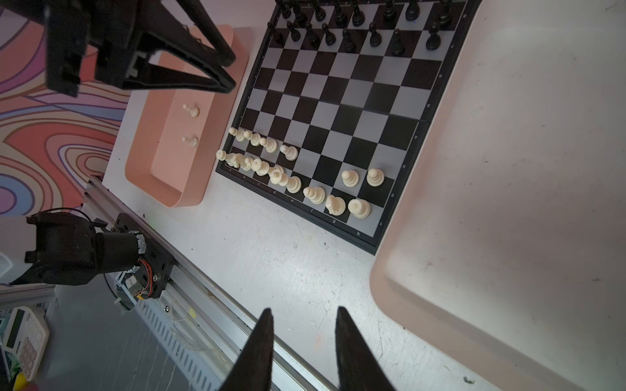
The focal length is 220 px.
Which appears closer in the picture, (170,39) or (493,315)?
(170,39)

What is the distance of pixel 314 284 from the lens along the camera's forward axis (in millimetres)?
250

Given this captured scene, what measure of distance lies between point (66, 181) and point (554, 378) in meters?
0.850

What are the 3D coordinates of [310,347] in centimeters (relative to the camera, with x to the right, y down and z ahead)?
(0.9, 15.8, 24.2)

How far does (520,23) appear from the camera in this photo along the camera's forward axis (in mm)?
192

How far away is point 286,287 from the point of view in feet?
0.872

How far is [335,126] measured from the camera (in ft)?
0.796

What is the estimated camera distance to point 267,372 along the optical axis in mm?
71

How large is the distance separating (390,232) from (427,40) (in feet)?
0.565

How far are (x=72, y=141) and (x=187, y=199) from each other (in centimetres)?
42.9

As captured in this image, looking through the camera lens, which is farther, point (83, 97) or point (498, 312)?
point (83, 97)

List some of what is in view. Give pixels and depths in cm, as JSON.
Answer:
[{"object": "pawn", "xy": [191, 111], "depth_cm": 37.8}, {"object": "table", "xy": [291, 257], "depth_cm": 26.8}]

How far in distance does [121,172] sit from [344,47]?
0.529 metres

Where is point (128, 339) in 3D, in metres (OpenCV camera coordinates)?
(-0.305, 0.241, 0.386)

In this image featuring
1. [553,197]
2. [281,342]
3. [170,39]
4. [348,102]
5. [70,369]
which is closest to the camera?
[170,39]

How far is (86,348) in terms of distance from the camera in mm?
445

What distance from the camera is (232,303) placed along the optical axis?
299 millimetres

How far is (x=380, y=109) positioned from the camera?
22.2 cm
